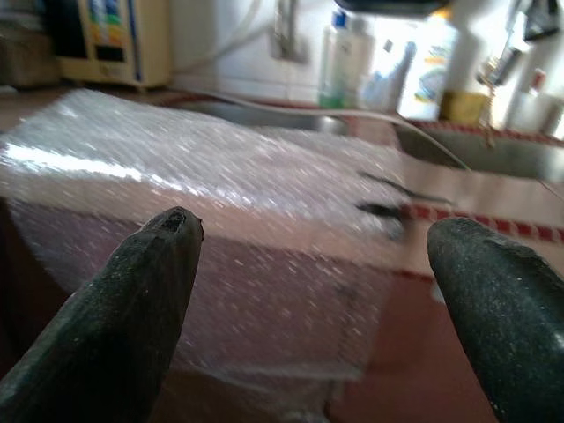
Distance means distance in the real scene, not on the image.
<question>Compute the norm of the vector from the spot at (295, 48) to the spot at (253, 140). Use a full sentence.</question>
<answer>The spot at (295, 48) and the spot at (253, 140) sit about 511 mm from each other.</answer>
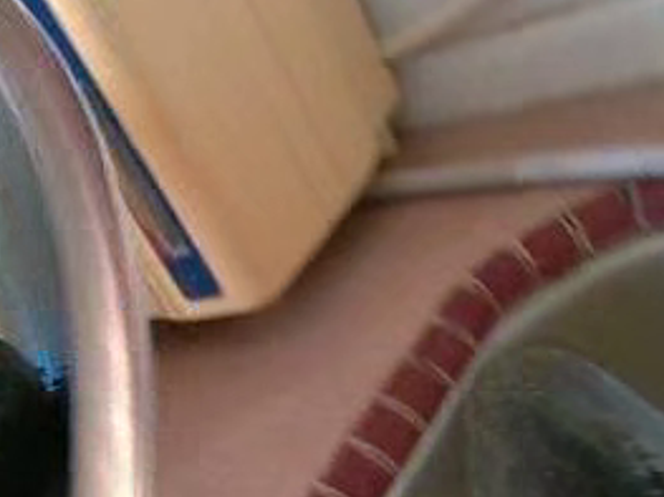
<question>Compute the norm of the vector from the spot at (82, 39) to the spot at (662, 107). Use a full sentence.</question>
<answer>The spot at (82, 39) and the spot at (662, 107) sit about 211 mm from each other.</answer>
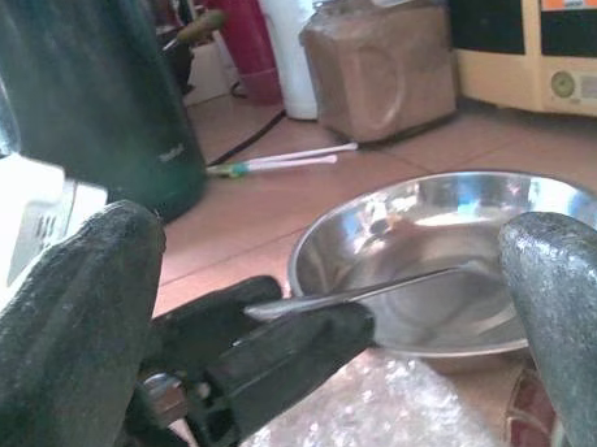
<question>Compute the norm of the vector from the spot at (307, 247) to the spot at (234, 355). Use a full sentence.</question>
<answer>The spot at (307, 247) and the spot at (234, 355) sit about 144 mm from each other.</answer>
